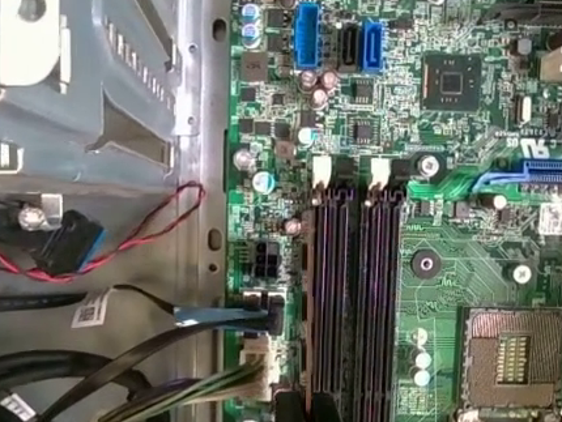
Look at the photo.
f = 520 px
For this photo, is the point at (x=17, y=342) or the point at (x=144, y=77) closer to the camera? Going with the point at (x=144, y=77).
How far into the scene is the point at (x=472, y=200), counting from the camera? The depth is 20.7 centimeters.
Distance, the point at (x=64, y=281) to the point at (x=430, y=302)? It comes to 14.9 centimeters.
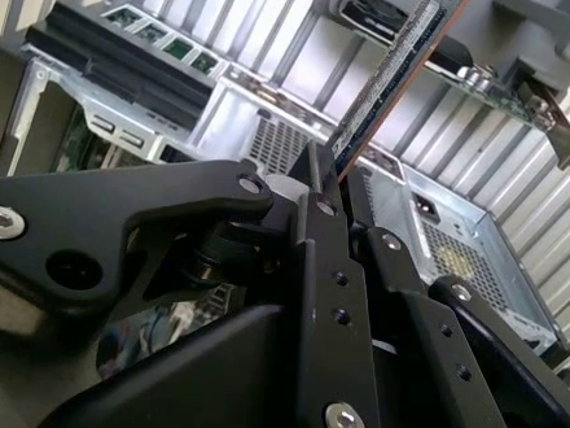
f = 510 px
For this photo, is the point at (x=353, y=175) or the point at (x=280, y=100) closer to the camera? Going with the point at (x=353, y=175).
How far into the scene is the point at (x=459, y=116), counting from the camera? The depth is 40.5 centimeters.
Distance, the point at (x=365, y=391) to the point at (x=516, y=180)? It comes to 40.8 centimeters.
